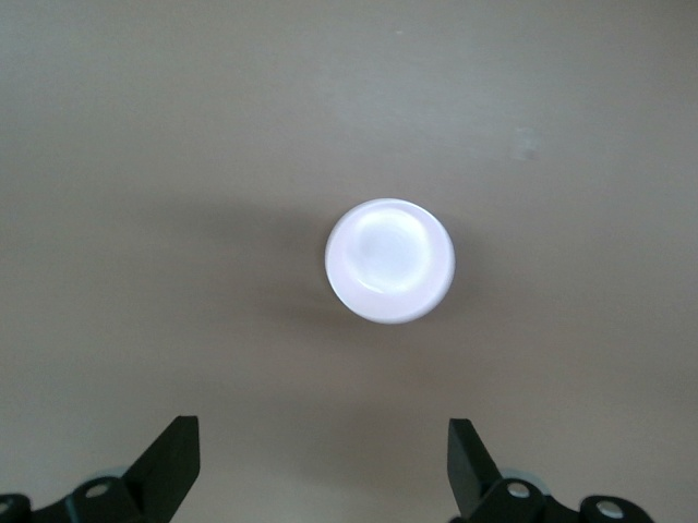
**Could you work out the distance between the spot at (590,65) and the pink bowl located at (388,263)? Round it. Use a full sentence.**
The direct distance between the spot at (590,65) and the pink bowl located at (388,263) works out to 26 centimeters.

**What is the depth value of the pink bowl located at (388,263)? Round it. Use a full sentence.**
The camera sees the pink bowl located at (388,263) at a depth of 44 centimeters.

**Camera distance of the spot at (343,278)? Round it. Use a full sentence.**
Along the camera's viewing axis, the spot at (343,278) is 44 centimeters out.

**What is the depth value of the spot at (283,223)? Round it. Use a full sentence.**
Along the camera's viewing axis, the spot at (283,223) is 44 centimeters out.

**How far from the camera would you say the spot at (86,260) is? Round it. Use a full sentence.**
The range from the camera to the spot at (86,260) is 46 centimeters.

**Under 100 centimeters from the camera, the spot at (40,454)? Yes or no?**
yes

